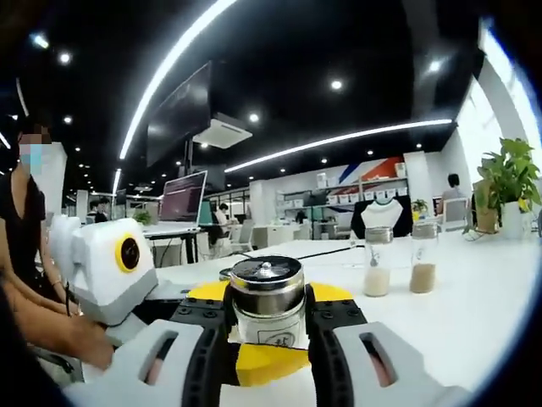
Camera-to-point x=258, y=132 range? In metres, please.
=> 3.82 metres
How far is point x=248, y=225 from where the picture was taken? In metres, please.
=> 2.64 metres
If you stretched a string from point x=321, y=200 straight to point x=248, y=225, how long would it be? In metres, please.
=> 1.83 metres
Guess how far point x=326, y=298 is from the lens. In metres, please.
=> 0.08 metres
distance camera point x=321, y=200
In metres, please.
=> 3.73 metres
Judging from the image, how far is point x=228, y=302 from point x=161, y=91? In metres, please.
=> 3.18 metres
Please give distance of point x=258, y=132 from point x=266, y=212. In metres, please.
=> 2.58 metres
